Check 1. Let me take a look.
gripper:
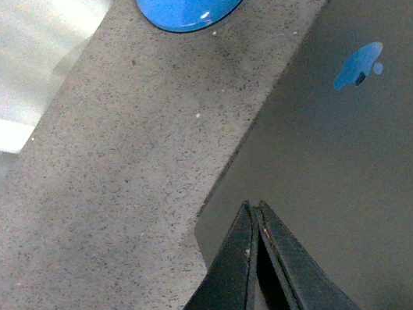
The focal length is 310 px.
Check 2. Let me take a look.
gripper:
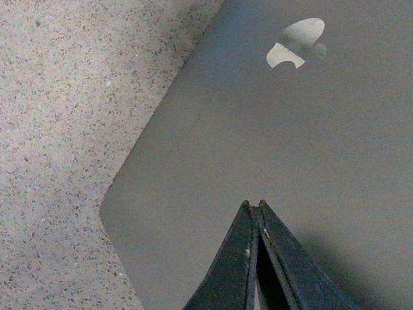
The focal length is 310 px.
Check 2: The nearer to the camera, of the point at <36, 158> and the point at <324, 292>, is the point at <324, 292>.
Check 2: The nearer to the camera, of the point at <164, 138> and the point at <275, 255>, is the point at <275, 255>.
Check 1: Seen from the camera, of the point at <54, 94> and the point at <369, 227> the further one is the point at <54, 94>.
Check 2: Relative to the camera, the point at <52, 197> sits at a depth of 25.4cm.
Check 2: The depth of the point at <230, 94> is 22.2cm.
